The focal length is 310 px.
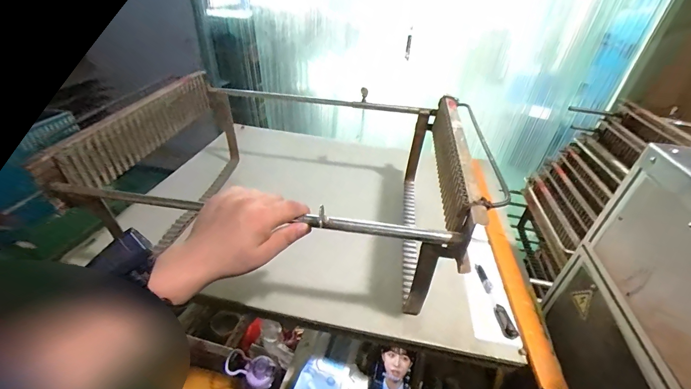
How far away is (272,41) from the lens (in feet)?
4.55

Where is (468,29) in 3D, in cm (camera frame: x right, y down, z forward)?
(51.9, -69.5, 130.1)

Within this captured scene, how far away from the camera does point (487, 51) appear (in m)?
1.34

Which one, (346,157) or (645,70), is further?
(645,70)

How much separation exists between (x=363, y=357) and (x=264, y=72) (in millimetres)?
1298

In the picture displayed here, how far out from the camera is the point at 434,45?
1310 millimetres

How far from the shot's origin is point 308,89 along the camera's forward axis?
1471 mm

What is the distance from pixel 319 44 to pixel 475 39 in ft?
2.21

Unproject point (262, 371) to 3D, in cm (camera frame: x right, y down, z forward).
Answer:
(-18.4, 39.3, 68.2)

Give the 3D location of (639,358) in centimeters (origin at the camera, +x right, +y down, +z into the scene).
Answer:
(34.9, 19.4, 36.5)

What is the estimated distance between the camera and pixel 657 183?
37.8 centimetres

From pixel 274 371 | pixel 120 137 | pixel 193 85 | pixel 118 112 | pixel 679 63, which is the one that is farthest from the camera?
pixel 679 63

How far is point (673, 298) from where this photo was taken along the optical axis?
0.34 m

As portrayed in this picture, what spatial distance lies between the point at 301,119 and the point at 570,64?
3.867 feet

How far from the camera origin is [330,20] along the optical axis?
130.2 centimetres

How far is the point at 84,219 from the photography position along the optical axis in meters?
0.46

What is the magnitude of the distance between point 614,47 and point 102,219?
172.8cm

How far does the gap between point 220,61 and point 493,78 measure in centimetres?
120.9

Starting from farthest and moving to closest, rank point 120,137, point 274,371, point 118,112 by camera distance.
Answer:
point 274,371 → point 120,137 → point 118,112

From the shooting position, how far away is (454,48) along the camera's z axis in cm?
133.5

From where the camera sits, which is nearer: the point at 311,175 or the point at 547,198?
the point at 311,175

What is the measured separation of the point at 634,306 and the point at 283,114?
4.756 feet

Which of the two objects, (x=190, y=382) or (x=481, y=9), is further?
(x=481, y=9)
